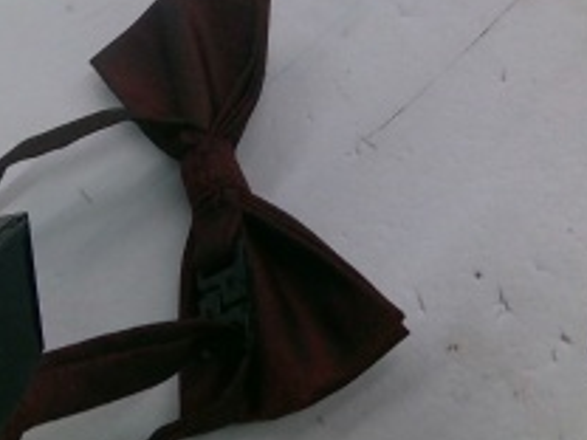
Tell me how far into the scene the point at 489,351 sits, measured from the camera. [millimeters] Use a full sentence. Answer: The depth of the point at 489,351 is 157mm.
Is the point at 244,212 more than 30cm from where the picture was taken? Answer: no
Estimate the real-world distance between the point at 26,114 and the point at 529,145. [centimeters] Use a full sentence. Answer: The vector from the point at 26,114 to the point at 529,145 has a length of 15.0cm.
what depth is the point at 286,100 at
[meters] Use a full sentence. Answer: From the viewpoint of this photo, the point at 286,100 is 0.185m away.
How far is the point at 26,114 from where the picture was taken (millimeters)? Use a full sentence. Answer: From the lens, the point at 26,114 is about 185mm away.
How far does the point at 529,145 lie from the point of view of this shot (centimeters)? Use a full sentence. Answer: The camera sees the point at 529,145 at a depth of 17.8cm.
